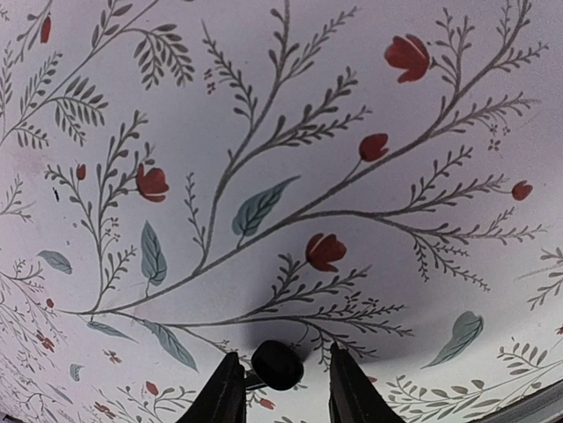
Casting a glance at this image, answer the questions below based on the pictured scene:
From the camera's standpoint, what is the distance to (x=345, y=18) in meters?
0.063

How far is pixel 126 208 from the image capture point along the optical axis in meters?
0.091

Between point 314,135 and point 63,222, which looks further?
point 63,222

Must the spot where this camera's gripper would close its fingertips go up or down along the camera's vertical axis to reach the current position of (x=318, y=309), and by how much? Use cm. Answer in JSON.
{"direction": "up", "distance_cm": 2.1}

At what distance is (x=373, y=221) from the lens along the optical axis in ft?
0.257

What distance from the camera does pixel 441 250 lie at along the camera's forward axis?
0.077 meters

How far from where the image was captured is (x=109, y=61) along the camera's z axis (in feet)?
0.250

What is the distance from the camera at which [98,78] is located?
7.9 cm

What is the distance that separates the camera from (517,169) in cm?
6.6

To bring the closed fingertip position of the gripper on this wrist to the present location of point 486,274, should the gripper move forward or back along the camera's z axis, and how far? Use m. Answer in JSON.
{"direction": "back", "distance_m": 0.017}

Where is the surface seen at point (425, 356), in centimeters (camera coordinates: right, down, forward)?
(5.0, 5.2, 9.0)

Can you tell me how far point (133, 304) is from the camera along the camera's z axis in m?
0.105

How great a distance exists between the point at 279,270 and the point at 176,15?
0.081m

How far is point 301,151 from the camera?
0.249 ft

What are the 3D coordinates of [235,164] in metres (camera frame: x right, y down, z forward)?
(-0.013, -0.012, 0.080)

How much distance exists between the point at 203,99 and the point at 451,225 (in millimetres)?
76

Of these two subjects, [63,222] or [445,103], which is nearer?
[445,103]

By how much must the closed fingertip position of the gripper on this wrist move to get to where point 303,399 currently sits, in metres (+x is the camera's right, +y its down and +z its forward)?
(0.007, 0.025, 0.012)

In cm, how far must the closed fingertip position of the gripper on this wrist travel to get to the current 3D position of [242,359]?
2.0

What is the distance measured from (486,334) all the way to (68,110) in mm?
168

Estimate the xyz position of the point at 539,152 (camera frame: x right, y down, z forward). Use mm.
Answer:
(73, -16, 63)

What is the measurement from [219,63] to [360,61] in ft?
0.119

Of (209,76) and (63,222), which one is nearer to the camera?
(209,76)

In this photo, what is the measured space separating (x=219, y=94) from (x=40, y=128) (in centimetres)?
8.0
